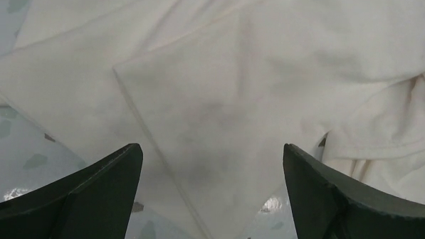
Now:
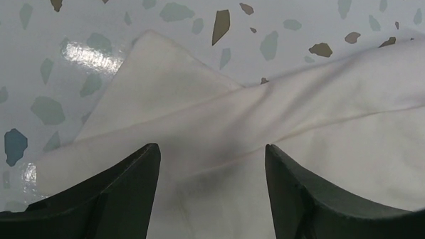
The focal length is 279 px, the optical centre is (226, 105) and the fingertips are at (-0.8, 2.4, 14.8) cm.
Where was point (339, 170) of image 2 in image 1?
[268, 43]
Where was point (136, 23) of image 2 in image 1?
out of view
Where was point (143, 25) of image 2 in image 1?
out of view
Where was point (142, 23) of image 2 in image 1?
out of view
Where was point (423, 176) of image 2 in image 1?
[344, 37]
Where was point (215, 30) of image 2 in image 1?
out of view
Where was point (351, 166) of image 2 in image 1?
[278, 38]
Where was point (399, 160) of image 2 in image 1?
[319, 25]
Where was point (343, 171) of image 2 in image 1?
[272, 43]
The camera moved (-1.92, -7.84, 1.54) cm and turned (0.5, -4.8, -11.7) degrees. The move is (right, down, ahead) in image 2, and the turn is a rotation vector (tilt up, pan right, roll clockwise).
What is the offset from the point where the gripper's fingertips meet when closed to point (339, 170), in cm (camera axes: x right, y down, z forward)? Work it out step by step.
Same point in image 1: (268, 43)
Lens distortion: small
With the camera's turn undone = (268, 43) rotated by (-0.5, 4.8, 11.7) degrees = (304, 57)
Disparity in y = 57 − 170 = -113 px
Pixels from centre = 57 − 105 = -48 px
Depth = (focal length × move down − pixels from centre × move ahead) / disparity = (279 × (-7.84) − (-48) × 1.54) / (-113) = (-2187.36 − (-73.92)) / (-113) = -2113.44 / (-113) = 18.7 cm
Right of the camera = (x − centre x) × depth / focal length = (339 − 226) × 18.7 / 279 = 7.6 cm
Down from the camera = (y − centre y) × depth / focal length = (170 − 105) × 18.7 / 279 = 4.4 cm
From the fingertips = (right, down, depth) − fingertips = (7.6, 4.4, 18.7) − (-0.8, 2.4, 14.8) = (8.4, 2.0, 3.9) cm
Is that point where the fingertips would close? no
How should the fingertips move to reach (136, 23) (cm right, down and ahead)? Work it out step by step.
Same point in image 1: out of view, so can't triangulate
Depth ≈ 17.9 cm
Right of the camera = (x − centre x) × depth / focal length = (136 − 226) × 17.9 / 279 = -5.8 cm
Down from the camera = (y − centre y) × depth / focal length = (23 − 105) × 17.9 / 279 = -5.3 cm
From the fingertips = (right, down, depth) − fingertips = (-5.8, -5.3, 17.9) − (-0.8, 2.4, 14.8) = (-5.0, -7.7, 3.1) cm
Is that point where the fingertips would close? no
